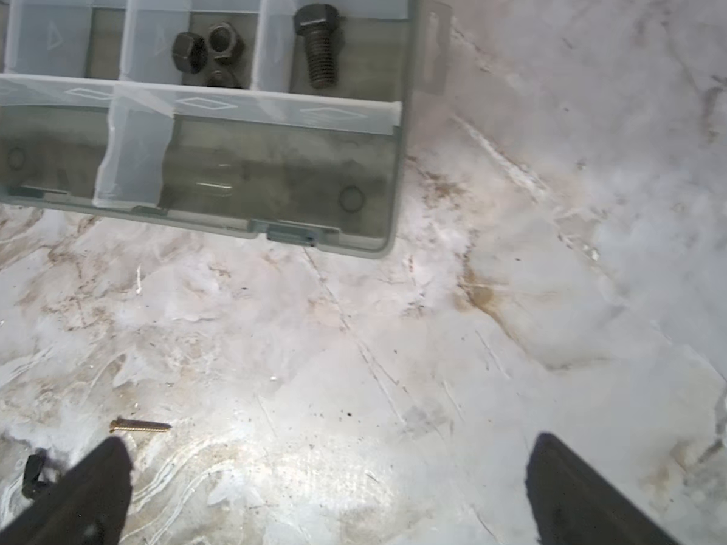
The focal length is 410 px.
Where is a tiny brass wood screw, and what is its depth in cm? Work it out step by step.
Position in the image: (129, 426)
Endpoints: (109, 425), (170, 425)
Apparent size = 170 − 109 = 61 px
Actual size ≈ 4.0 cm
Depth = focal length × actual size ÷ apparent size = 410 × 4.0 ÷ 61 = 26.9 cm
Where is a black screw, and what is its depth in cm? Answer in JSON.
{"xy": [316, 20], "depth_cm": 22.9}
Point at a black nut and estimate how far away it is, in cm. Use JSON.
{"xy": [190, 56], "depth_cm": 24.9}
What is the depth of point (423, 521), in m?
0.235
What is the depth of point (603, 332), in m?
0.221
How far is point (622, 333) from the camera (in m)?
0.220
